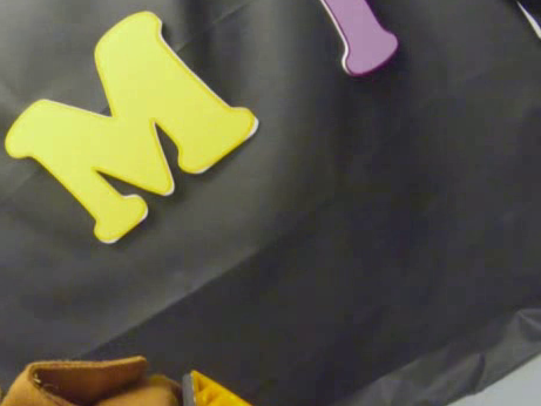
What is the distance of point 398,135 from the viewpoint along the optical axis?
65.2 cm

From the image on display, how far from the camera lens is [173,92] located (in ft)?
1.749

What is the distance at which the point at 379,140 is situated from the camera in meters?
0.644

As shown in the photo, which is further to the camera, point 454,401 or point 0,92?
point 454,401

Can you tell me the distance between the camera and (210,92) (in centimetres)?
54.6

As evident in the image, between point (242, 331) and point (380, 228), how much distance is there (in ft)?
1.141

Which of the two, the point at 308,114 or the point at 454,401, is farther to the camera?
the point at 454,401

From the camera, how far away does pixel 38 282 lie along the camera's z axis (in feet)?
1.849

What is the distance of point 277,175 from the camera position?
1.985 ft

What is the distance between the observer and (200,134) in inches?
22.01

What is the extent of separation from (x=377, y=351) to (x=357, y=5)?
32.34 inches

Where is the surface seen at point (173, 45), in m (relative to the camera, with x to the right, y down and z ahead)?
(-0.133, -0.278, 0.519)

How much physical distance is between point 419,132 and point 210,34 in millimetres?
412

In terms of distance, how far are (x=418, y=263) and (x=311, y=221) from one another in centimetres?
28.9

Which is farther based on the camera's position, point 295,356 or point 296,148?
point 295,356

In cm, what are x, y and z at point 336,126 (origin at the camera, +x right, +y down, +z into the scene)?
(11.4, -14.3, 61.1)

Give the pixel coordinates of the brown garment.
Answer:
[82, 397]

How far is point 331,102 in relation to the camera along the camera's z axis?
59.8 cm
